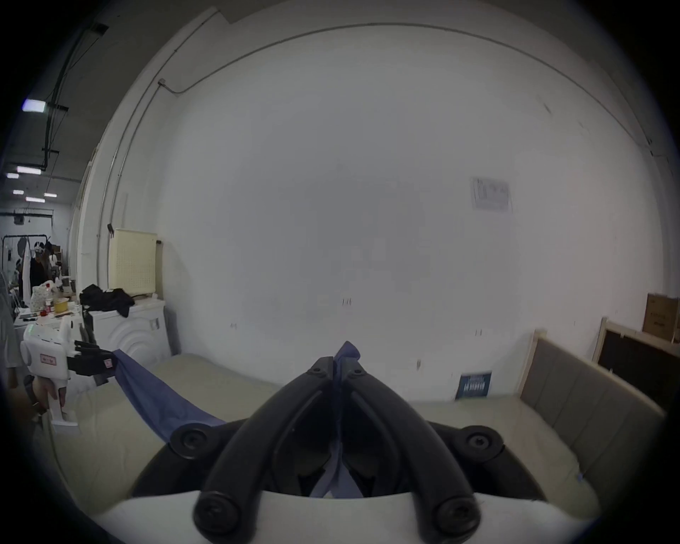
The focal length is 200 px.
Input: What is the distance between the camera and the surface at [282, 171]?
Output: Approx. 90.9cm
Input: Tell me the distance from the camera to the surface at [219, 206].
Output: Approx. 100.4cm
Input: What distance separates the surface at [277, 123] from the camera?
Output: Approx. 91.0cm
Input: What distance is there between the surface at [317, 111] and the surface at [177, 185]?
Output: Approx. 115.3cm
